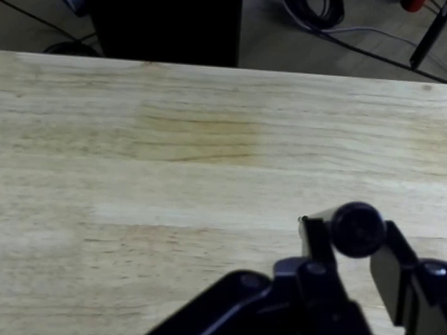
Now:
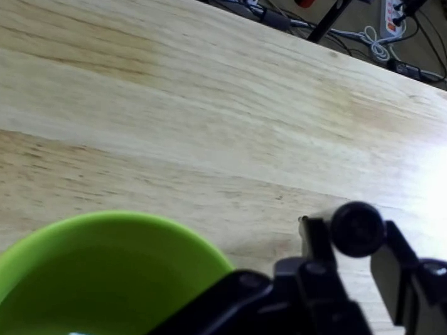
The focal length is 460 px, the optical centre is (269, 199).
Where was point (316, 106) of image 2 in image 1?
[407, 148]
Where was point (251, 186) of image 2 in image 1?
hidden
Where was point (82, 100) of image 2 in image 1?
[202, 189]
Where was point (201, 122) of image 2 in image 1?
[297, 188]
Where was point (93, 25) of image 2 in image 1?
[206, 122]
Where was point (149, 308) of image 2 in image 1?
out of view
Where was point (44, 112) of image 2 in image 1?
[176, 206]
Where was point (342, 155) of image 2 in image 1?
[436, 194]
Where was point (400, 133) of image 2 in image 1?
out of view
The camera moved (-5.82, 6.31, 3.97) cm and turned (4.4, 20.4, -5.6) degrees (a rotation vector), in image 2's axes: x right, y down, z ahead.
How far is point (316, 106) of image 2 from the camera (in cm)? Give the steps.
In image 1: (407, 148)
Lens distortion: small
Without the rotation = (407, 148) rotated by (-4.4, -20.4, 5.6) degrees = (242, 190)
Parallax in y = 190 - 106 = 84 px
Pixels from centre = 190 - 199 = -9 px
Depth = (focal length * move down - pixels from centre * move ahead) / parallax = (460 * 6.31 - (-9) * 3.97) / 84 = (2902.6 - (-35.73)) / 84 = 2938.33 / 84 = 35.0 cm
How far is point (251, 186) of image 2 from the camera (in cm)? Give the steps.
In image 1: hidden, so can't triangulate
Depth ~ 28.9 cm
